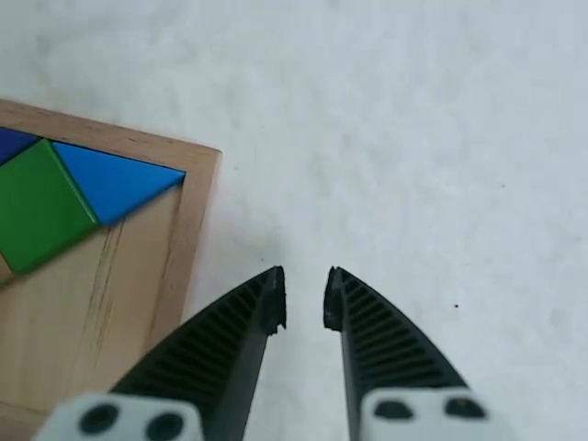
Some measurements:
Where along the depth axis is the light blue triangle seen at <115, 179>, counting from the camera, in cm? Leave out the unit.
14.2

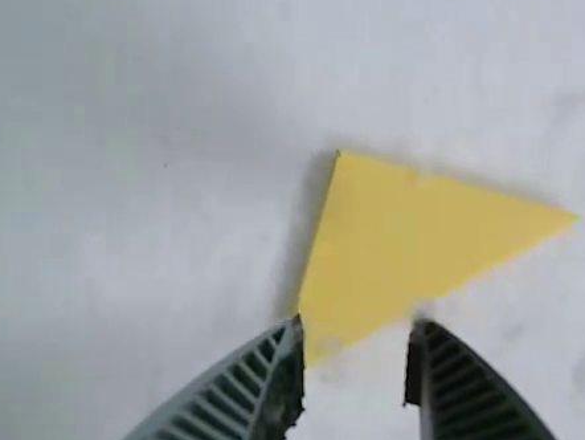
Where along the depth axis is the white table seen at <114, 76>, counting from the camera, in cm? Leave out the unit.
17.5

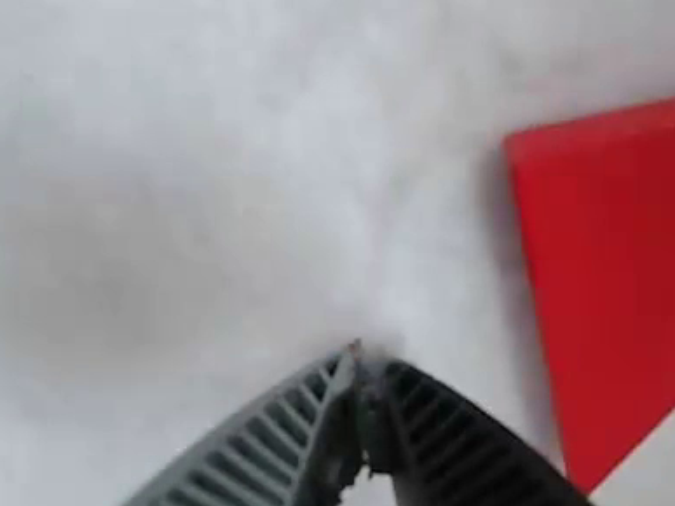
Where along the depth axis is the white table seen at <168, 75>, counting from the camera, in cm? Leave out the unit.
11.7

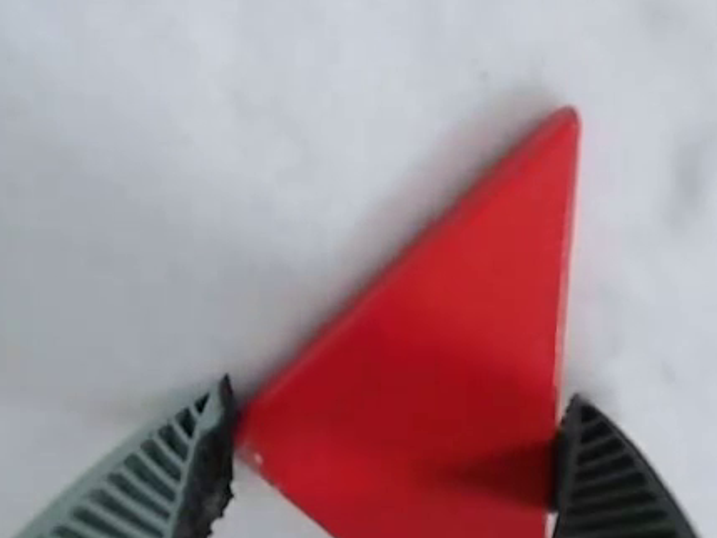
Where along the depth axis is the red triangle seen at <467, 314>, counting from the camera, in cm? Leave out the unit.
10.6

